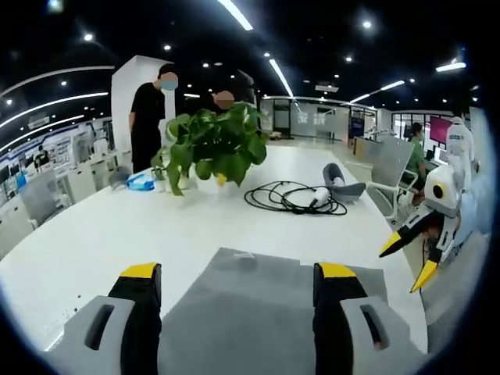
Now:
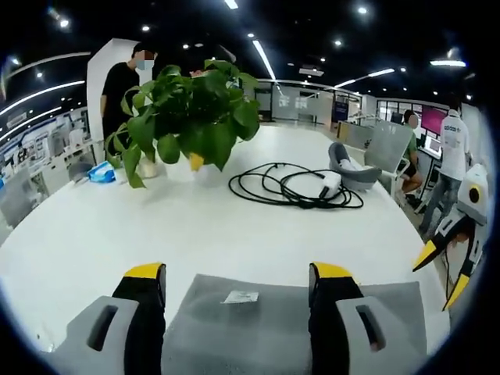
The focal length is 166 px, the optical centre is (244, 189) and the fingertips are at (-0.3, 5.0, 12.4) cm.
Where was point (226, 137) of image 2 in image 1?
[242, 163]
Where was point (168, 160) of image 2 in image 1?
[203, 177]
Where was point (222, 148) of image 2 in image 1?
[239, 170]
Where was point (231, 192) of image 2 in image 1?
[246, 202]
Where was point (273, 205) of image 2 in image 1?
[275, 212]
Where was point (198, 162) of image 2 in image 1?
[223, 180]
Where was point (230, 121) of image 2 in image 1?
[246, 152]
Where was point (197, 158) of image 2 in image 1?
[222, 177]
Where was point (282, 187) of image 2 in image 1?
[283, 199]
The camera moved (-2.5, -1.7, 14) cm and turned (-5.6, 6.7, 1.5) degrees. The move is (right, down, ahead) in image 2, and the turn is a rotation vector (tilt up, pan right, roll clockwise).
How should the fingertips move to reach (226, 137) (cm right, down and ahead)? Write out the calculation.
Same point in image 1: (242, 163)
Lens distortion: small
Without the rotation = (242, 163) rotated by (5.6, -6.7, -1.5) degrees = (221, 146)
Shift in y = 146 - 137 = 9 px, too small to triangulate
Depth by eye: about 29.6 cm
Right of the camera: about -3.4 cm
Down from the camera: about -9.8 cm
Offset = (right, down, depth) - fingertips = (-3.4, -9.8, 29.6) - (-0.3, 5.0, 12.4) = (-3.1, -14.8, 17.2) cm
Would the fingertips close on that exact spot? no
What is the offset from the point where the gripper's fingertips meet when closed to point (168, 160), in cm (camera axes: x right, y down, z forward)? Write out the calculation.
Same point in image 1: (203, 177)
Lens distortion: too large to triangulate
Depth by eye: about 27.4 cm
Right of the camera: about -13.7 cm
Down from the camera: about -5.3 cm
Offset = (right, down, depth) - fingertips = (-13.7, -5.3, 27.4) - (-0.3, 5.0, 12.4) = (-13.4, -10.3, 15.0) cm
Would the fingertips close on that exact spot? no
